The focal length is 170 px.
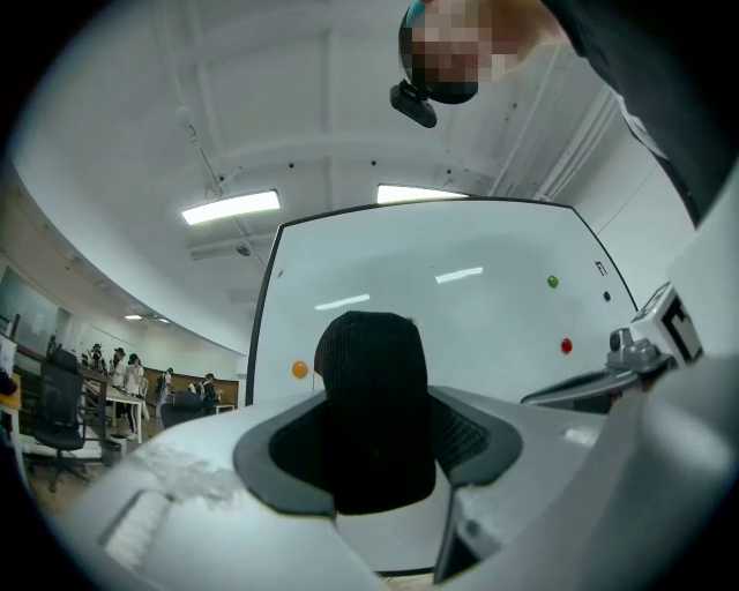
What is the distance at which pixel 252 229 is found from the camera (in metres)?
2.496

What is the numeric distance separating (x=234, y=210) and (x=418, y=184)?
234.7 centimetres

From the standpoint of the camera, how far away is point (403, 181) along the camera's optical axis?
85.53 inches

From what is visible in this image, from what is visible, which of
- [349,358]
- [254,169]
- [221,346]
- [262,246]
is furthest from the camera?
[221,346]

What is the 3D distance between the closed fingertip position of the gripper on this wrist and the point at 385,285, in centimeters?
26.7

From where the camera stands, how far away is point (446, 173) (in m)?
2.062

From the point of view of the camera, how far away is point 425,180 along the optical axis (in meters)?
2.164

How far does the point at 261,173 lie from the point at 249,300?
109.23 inches

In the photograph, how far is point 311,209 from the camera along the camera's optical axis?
2.432 m

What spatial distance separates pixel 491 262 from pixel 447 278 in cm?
12.7

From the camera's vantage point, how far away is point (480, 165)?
1.904 meters

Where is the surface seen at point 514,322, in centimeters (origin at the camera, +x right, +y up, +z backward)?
(28.5, -5.2, -28.8)

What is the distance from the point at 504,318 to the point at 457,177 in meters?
2.742

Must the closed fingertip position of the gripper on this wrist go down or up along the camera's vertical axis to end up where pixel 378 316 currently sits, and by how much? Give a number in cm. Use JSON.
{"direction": "up", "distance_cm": 4.1}

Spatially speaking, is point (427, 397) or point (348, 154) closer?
point (427, 397)

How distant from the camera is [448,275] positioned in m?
0.357

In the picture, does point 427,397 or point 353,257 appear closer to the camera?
point 427,397

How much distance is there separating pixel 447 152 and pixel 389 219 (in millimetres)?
2336

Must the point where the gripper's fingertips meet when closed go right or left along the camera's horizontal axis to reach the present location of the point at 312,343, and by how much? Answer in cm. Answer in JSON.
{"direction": "left", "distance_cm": 12.2}

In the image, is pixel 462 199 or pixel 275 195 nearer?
pixel 462 199

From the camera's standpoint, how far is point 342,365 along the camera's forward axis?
95 millimetres

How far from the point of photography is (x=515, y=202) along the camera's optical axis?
18.19 inches

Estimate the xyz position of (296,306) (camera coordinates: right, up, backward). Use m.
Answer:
(-0.166, -0.022, -0.370)

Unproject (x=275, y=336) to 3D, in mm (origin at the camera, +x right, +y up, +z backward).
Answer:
(-205, -85, -342)

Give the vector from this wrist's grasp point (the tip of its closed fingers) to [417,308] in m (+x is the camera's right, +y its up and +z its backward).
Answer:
(0.082, 0.030, -0.221)

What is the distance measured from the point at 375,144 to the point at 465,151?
120.7 cm

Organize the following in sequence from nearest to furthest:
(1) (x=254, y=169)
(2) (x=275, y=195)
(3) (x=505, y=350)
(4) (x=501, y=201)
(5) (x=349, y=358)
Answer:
(5) (x=349, y=358)
(3) (x=505, y=350)
(4) (x=501, y=201)
(2) (x=275, y=195)
(1) (x=254, y=169)
